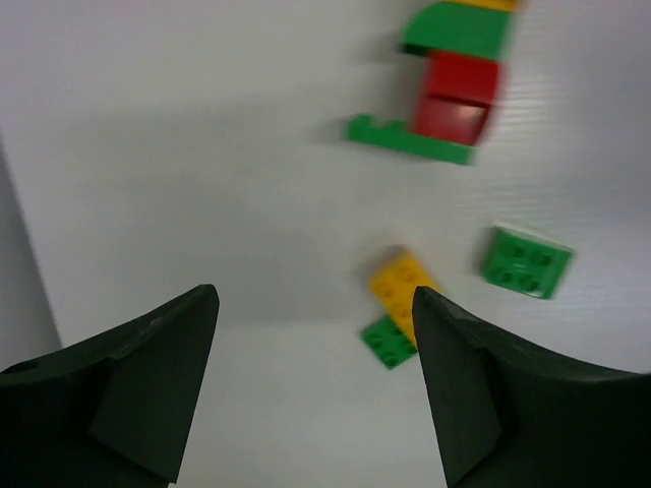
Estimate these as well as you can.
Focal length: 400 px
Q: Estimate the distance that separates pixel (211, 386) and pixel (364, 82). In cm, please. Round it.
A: ~25 cm.
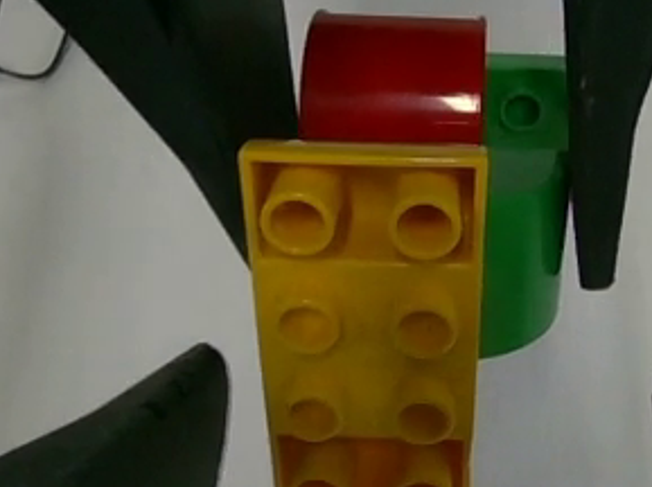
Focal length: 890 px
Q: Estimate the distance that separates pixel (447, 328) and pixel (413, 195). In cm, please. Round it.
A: ~2 cm.
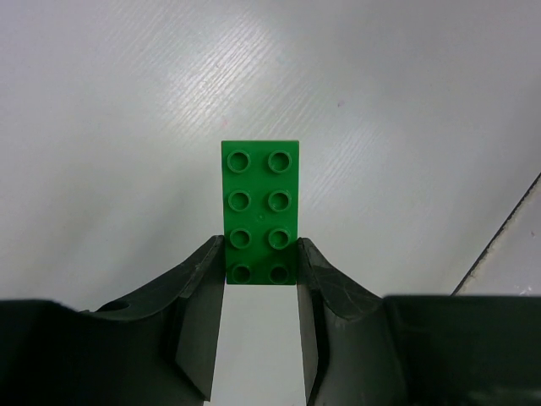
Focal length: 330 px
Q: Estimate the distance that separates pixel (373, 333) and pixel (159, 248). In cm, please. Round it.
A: ~26 cm.
